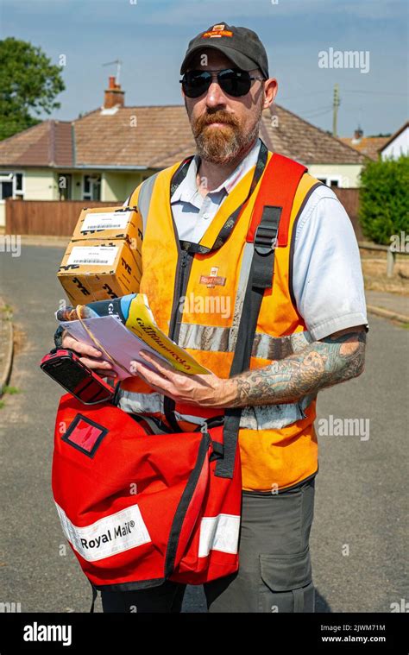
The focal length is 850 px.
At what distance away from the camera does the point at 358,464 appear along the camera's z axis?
267 inches

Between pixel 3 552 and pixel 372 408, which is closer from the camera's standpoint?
pixel 3 552

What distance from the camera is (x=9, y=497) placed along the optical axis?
19.3 feet

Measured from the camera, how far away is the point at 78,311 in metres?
2.42

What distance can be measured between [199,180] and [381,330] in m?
11.5

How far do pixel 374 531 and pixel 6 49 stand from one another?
6604 centimetres

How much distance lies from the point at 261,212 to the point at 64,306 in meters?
0.68

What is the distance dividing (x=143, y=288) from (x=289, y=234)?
0.52m

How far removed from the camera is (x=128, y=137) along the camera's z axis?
4284cm

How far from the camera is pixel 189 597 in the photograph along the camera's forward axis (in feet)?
14.7

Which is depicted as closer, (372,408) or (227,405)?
(227,405)

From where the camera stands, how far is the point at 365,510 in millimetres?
5801

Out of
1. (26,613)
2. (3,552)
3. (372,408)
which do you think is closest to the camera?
(26,613)

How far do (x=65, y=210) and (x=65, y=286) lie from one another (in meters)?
36.7

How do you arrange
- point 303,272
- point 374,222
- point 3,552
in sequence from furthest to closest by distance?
point 374,222 → point 3,552 → point 303,272

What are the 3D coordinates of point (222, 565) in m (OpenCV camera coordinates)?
(0.05, 0.69, 2.45)

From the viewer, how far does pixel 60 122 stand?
1772 inches

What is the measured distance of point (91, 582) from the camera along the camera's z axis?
2529mm

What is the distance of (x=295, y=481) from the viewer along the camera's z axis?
2.51 m

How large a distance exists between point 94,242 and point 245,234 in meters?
0.51

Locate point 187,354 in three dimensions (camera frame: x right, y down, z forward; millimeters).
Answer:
(-44, 70, 2236)

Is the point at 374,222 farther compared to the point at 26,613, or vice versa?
the point at 374,222

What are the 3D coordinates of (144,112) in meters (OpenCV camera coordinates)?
(-3.12, -11.18, 44.25)
